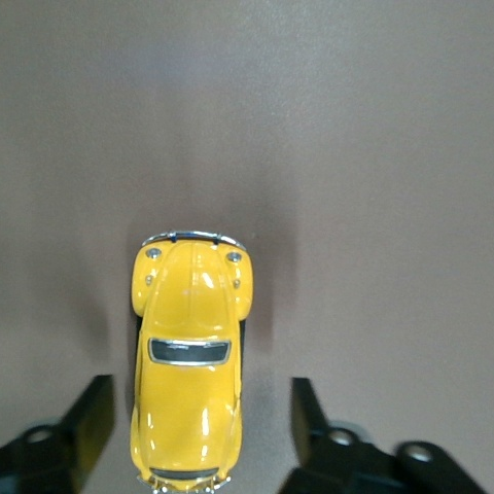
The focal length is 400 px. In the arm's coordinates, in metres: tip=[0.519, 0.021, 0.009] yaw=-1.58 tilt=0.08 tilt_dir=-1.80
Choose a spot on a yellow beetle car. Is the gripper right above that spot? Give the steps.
Yellow beetle car: at (189, 360)
Spot straight below the gripper: (205, 393)
Offset right in the image: about -0.005 m
Offset up in the image: about 0.024 m
Image right, in the arm's axes = (cos(yaw), sin(yaw)) = (cos(-1.58), sin(-1.58)) = (-0.009, -1.000)
Image up, in the arm's axes = (-sin(yaw), cos(yaw)) = (1.000, -0.009)
Move = offset right * image right + offset up * image up = -0.005 * (-0.009, -1.000) + 0.024 * (1.000, -0.009) = (0.024, 0.005) m
Target = tip + move = (0.519, 0.021) + (0.024, 0.005) = (0.543, 0.026) m
Distance to move = sqrt(0.024^2 + 0.005^2) = 0.025 m
Lined up (within 0.02 m)? 0.025 >= 0.02, so no
